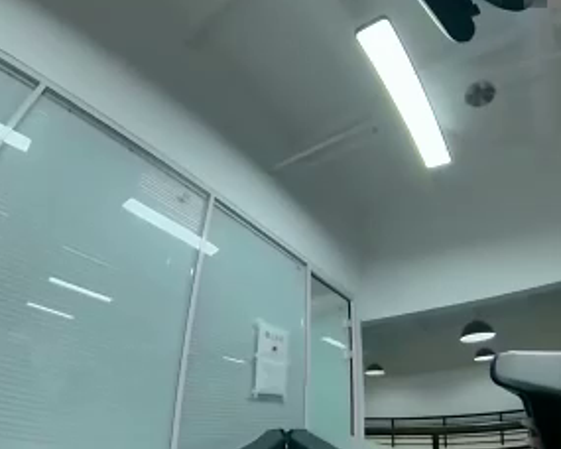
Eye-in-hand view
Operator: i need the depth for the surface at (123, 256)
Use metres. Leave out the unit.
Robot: 1.3
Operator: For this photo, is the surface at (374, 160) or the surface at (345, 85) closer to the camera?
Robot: surface at (345, 85)
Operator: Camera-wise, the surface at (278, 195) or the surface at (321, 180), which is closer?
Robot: surface at (278, 195)
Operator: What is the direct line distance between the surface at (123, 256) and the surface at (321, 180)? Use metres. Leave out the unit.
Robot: 2.6
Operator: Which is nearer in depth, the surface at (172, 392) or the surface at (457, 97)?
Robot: surface at (172, 392)
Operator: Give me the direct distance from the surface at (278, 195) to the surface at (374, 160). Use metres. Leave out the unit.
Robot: 1.3
